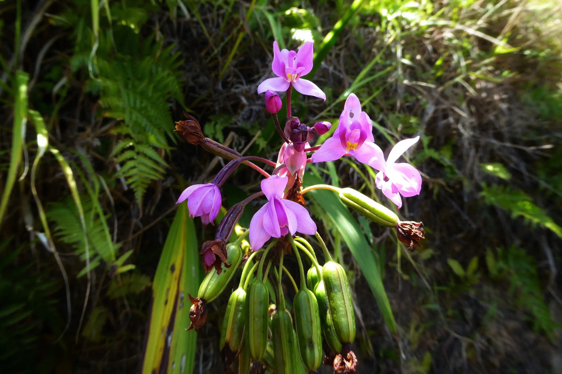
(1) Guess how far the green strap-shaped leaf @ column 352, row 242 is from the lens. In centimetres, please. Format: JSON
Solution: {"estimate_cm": 24.0}
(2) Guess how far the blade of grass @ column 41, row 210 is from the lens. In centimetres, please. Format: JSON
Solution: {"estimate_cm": 25.0}
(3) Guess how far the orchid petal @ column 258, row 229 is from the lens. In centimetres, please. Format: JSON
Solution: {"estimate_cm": 15.8}
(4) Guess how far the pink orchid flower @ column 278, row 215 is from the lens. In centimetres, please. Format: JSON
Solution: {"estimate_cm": 16.0}
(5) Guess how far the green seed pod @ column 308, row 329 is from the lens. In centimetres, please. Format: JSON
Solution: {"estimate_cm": 17.6}
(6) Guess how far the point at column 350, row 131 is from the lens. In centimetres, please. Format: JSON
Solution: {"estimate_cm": 16.2}
